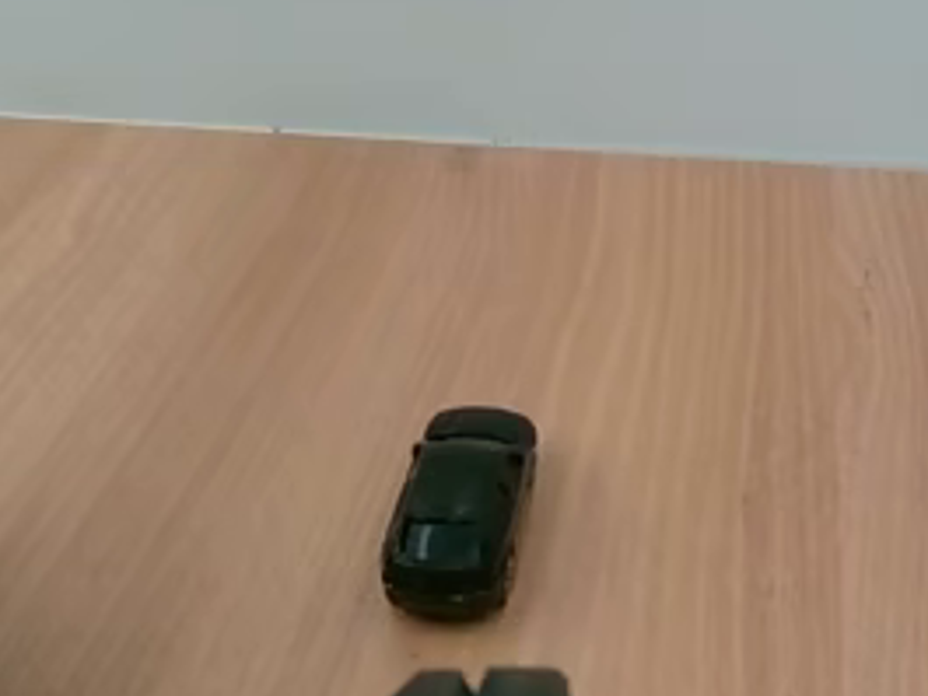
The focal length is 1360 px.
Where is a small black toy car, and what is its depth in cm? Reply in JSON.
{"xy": [446, 554], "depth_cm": 29.1}
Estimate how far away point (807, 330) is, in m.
0.397
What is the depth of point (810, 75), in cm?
46.7
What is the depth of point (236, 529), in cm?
32.4
